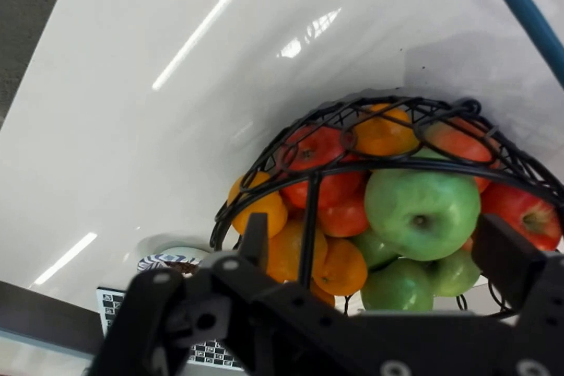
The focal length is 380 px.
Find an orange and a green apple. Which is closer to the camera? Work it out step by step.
Orange: pixel (340, 277), depth ≈ 34.5 cm
Green apple: pixel (421, 202), depth ≈ 22.1 cm
Comparison: 22.1 < 34.5
Answer: green apple
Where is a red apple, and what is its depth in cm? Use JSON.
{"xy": [526, 212], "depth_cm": 28.1}
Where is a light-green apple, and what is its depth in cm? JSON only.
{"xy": [454, 272], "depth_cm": 37.4}
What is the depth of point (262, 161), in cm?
31.0
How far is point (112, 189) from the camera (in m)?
0.472
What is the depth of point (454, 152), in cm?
27.5
